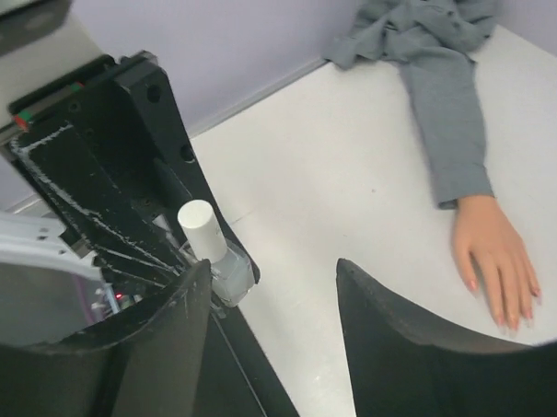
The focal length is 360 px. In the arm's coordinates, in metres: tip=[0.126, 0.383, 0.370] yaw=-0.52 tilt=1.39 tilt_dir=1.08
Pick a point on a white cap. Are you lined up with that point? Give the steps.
White cap: at (197, 220)
Spot straight below the gripper: (320, 373)
Gap right in the image ≈ -0.031 m
Gap up in the image ≈ 0.018 m
Image right, in the arm's axes = (cos(yaw), sin(yaw)) = (cos(-0.52), sin(-0.52)) = (0.868, -0.497)
Image up, in the arm's axes = (-sin(yaw), cos(yaw)) = (0.497, 0.868)
Move = gap right * image right + gap up * image up = -0.031 * (0.868, -0.497) + 0.018 * (0.497, 0.868) = (-0.018, 0.031) m
Goal = tip + move = (0.126, 0.383) + (-0.018, 0.031) = (0.108, 0.414) m
Distance to move = sqrt((-0.018)^2 + 0.031^2) = 0.036 m
Lined up (within 0.02 m)? 0.036 >= 0.02, so no
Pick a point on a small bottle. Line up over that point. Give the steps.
Small bottle: at (207, 243)
Spot straight below the gripper: (320, 373)
Gap right in the image ≈ -0.030 m
Gap up in the image ≈ 0.013 m
Image right, in the arm's axes = (cos(yaw), sin(yaw)) = (cos(-0.52), sin(-0.52)) = (0.868, -0.497)
Image up, in the arm's axes = (-sin(yaw), cos(yaw)) = (0.497, 0.868)
Move = gap right * image right + gap up * image up = -0.030 * (0.868, -0.497) + 0.013 * (0.497, 0.868) = (-0.020, 0.026) m
Goal = tip + move = (0.126, 0.383) + (-0.020, 0.026) = (0.106, 0.409) m
Distance to move = sqrt((-0.020)^2 + 0.026^2) = 0.033 m
Lined up before moving (within 0.02 m)? 0.033 >= 0.02, so no
